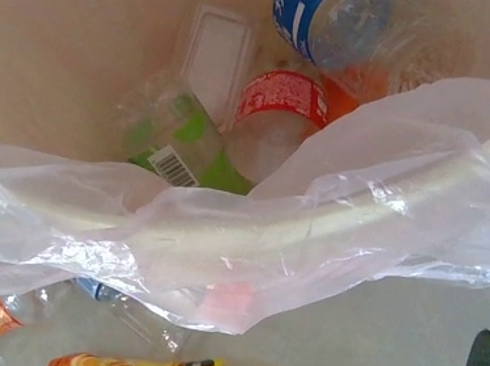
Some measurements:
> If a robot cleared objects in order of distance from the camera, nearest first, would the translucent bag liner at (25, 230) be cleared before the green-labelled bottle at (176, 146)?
yes
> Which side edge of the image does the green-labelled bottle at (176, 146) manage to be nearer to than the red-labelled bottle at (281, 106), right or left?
left
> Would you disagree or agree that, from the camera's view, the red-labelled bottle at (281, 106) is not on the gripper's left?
agree
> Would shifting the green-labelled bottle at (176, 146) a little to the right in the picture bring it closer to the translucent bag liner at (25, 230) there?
no
